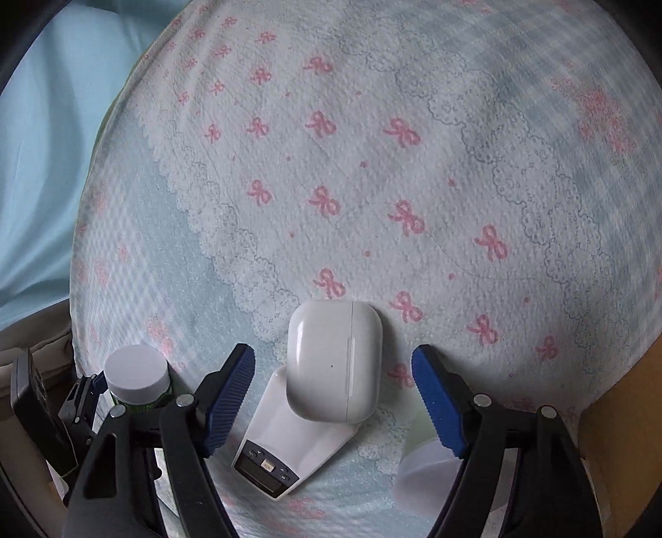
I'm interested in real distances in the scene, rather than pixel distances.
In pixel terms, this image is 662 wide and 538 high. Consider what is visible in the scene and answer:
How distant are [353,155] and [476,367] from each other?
115 millimetres

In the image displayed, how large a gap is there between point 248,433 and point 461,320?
0.518 ft

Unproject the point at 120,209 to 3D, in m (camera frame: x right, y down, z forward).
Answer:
(-0.220, -0.077, 0.188)

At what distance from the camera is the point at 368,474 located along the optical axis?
0.142 m

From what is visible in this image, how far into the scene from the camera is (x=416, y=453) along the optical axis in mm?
95

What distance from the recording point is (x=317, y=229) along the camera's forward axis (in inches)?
4.64

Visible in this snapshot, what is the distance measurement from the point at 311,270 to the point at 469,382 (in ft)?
0.318

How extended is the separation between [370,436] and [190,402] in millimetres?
109

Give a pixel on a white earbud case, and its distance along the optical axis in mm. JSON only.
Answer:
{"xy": [335, 360], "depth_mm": 106}

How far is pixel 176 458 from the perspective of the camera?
1.82 inches

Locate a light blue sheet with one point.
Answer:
(41, 124)

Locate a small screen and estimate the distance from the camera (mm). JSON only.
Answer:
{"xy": [258, 475], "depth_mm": 166}

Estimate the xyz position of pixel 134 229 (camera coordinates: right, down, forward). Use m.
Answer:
(-0.183, -0.051, 0.180)

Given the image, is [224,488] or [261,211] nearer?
[261,211]

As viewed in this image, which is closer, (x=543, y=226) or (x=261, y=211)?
(x=543, y=226)

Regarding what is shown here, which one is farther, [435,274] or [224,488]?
[224,488]

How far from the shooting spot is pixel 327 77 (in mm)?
98

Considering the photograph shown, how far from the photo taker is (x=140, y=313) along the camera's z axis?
198 millimetres

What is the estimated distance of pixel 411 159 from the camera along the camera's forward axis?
0.096m

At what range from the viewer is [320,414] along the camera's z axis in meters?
0.107
